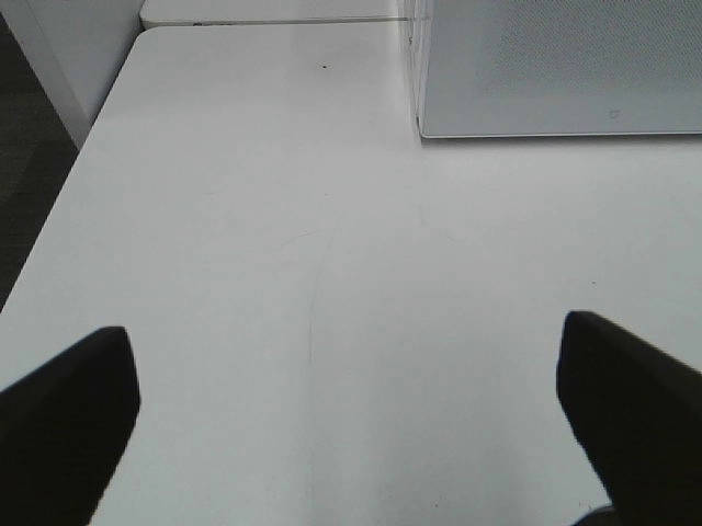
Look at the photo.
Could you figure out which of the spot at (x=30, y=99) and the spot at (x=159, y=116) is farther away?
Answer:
spot at (x=30, y=99)
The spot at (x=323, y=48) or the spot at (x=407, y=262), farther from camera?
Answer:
spot at (x=323, y=48)
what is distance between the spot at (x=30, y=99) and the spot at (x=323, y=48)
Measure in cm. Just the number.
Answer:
155.0
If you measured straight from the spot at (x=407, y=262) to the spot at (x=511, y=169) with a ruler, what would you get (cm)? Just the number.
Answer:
15.1
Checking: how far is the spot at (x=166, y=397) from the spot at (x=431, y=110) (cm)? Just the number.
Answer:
33.1
